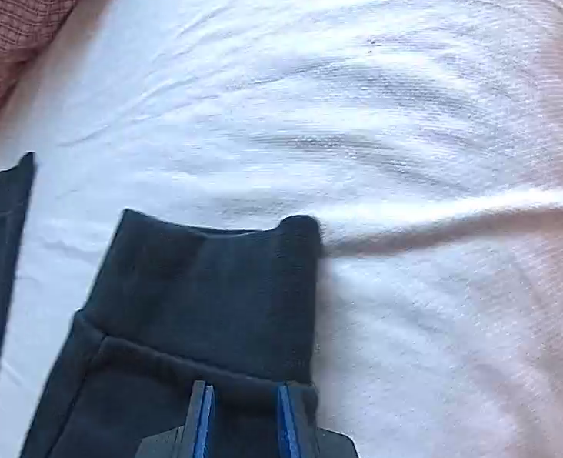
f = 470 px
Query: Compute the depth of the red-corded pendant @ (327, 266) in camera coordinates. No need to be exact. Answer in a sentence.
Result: I don't see the red-corded pendant anywhere in the frame.
Query: Is a white cover in the frame?
Result: yep
